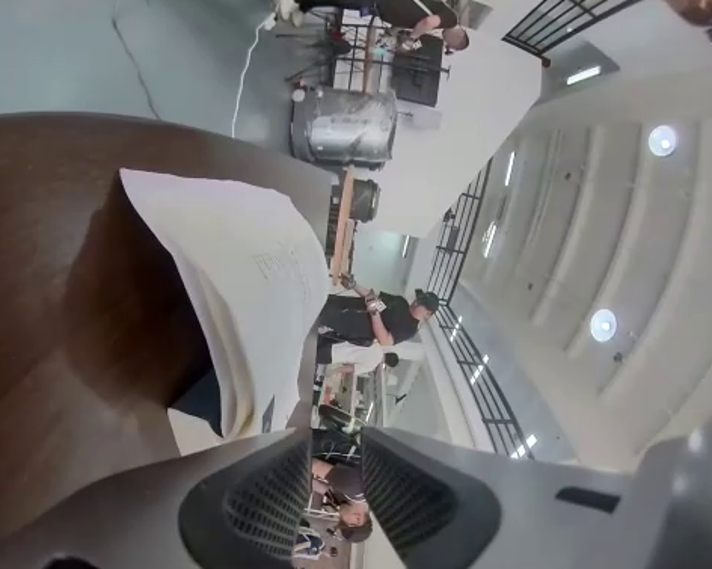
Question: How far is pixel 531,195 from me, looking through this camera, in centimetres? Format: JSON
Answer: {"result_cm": 612.6}

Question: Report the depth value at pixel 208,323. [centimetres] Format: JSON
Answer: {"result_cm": 8.9}

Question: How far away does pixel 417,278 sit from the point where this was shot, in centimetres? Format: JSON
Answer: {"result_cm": 579.6}

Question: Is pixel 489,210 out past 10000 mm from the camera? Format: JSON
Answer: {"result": false}

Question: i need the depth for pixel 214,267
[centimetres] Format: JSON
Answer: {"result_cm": 9.7}

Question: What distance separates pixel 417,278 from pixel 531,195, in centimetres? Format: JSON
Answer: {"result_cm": 477.2}

